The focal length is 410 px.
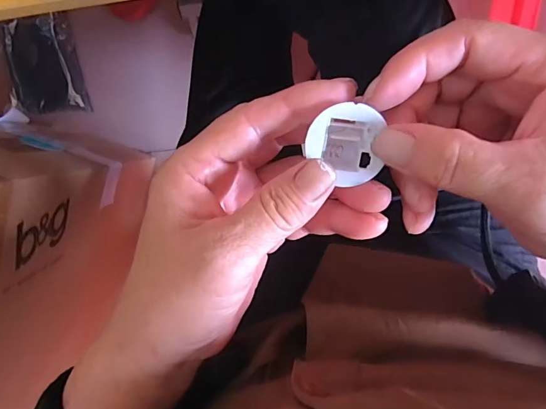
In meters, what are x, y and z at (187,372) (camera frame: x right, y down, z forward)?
(-0.037, 0.072, 0.181)

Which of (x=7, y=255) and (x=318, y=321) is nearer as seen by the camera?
(x=318, y=321)

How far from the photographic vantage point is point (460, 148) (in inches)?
5.56

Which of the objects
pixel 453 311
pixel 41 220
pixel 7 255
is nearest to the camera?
pixel 453 311

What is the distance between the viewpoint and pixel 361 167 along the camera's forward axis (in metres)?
0.165

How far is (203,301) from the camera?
0.148 metres

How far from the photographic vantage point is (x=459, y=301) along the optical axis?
242 mm

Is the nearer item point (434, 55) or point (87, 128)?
point (434, 55)

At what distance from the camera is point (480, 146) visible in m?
0.141

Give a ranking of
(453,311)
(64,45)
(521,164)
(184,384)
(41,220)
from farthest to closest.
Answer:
1. (64,45)
2. (41,220)
3. (453,311)
4. (184,384)
5. (521,164)

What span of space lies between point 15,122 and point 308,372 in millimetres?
609

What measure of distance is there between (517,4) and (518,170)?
1.782 feet

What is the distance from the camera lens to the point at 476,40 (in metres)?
0.146

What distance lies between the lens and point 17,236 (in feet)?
1.071

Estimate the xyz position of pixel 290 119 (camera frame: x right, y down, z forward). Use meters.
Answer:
(0.007, -0.034, 0.162)

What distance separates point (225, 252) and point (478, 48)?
0.117m

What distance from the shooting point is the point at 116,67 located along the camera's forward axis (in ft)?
2.317

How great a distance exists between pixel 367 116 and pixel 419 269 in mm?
124

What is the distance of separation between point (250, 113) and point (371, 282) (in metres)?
0.132

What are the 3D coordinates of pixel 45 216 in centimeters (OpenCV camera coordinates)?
(-20.5, 1.0, 36.4)

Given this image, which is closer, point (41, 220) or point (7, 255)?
point (7, 255)

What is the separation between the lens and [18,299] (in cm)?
35.1

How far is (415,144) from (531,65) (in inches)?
1.89
